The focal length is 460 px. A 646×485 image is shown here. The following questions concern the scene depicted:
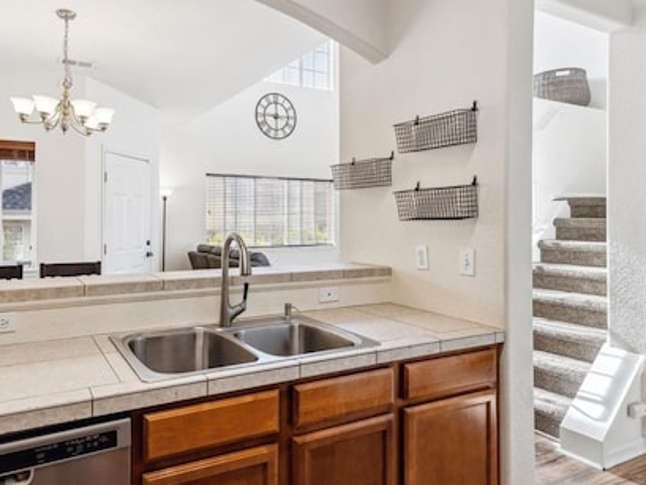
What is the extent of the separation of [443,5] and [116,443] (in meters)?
2.12

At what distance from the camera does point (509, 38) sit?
1895 millimetres

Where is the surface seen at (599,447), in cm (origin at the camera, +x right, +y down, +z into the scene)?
(143, 108, 273)

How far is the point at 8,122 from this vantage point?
4.13m

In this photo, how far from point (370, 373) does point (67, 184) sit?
408cm

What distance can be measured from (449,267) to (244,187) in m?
5.65

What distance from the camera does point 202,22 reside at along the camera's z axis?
3.39 m

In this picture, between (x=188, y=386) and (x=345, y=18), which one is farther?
(x=345, y=18)

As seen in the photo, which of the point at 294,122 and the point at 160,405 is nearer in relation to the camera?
the point at 160,405

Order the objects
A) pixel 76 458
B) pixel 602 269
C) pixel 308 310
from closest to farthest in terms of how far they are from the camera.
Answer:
pixel 76 458
pixel 308 310
pixel 602 269

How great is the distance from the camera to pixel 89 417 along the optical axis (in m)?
1.06

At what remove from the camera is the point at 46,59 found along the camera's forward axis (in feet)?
13.3

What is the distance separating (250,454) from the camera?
1.31 metres

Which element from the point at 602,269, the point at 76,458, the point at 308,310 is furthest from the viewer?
the point at 602,269

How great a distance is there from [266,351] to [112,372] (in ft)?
2.44

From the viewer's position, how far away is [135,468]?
44.5 inches

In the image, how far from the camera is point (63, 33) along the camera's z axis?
11.3 ft

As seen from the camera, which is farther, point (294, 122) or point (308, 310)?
point (294, 122)

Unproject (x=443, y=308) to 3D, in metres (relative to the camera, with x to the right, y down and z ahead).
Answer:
(0.51, 0.29, 2.16)

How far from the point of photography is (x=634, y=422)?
2920mm

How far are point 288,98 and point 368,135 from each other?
18.8ft

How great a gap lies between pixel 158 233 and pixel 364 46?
472cm

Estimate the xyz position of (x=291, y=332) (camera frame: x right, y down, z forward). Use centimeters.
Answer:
(-14, 37, 191)
